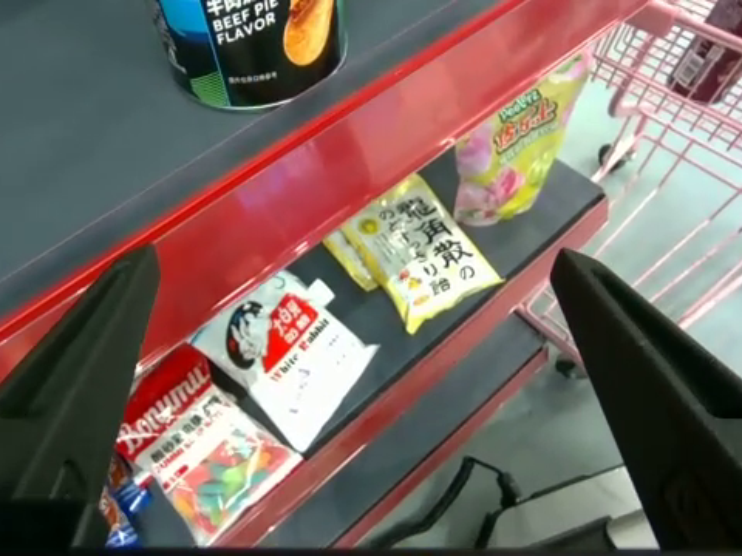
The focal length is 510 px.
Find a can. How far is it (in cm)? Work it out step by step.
Pixel: (254, 48)
Endpoints: (167, 54), (343, 54)
Apparent size = 343 - 167 = 176 px
Actual size ≈ 5.8 cm
Depth = focal length * actual size / apparent size = 510 * 5.8 / 176 = 16.8 cm
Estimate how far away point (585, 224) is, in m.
0.661
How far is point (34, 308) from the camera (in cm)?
14.1
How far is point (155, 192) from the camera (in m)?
0.155
